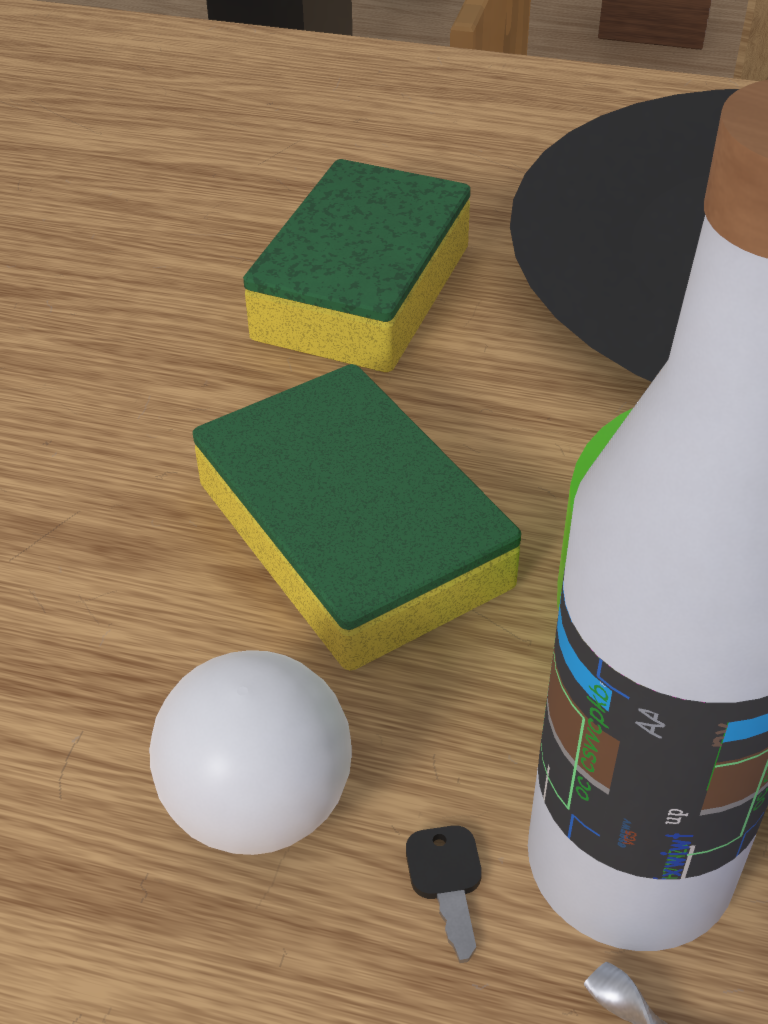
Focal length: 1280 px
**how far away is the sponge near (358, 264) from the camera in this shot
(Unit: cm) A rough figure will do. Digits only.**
52

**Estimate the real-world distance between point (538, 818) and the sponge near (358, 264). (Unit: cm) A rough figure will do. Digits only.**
26

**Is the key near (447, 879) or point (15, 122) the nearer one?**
key near (447, 879)

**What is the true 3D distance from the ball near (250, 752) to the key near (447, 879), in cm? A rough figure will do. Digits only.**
7

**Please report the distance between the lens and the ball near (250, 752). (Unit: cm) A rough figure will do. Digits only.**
33

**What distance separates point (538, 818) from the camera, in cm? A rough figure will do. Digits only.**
35

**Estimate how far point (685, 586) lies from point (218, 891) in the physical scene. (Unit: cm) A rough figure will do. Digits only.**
18

